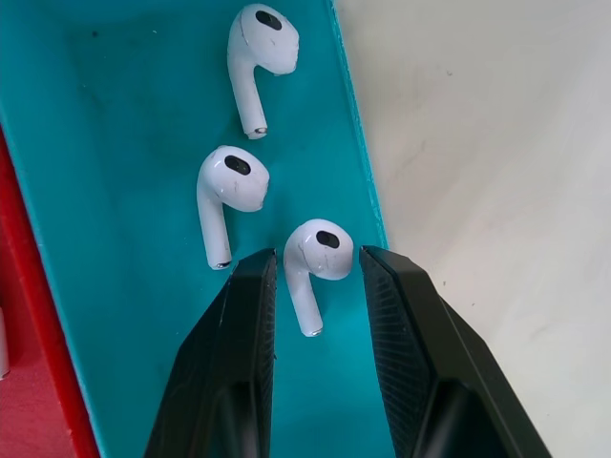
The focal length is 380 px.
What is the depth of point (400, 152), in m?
0.121
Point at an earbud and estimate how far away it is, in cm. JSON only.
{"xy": [321, 253], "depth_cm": 10.3}
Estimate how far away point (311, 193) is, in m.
0.124
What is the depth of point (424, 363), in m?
0.062
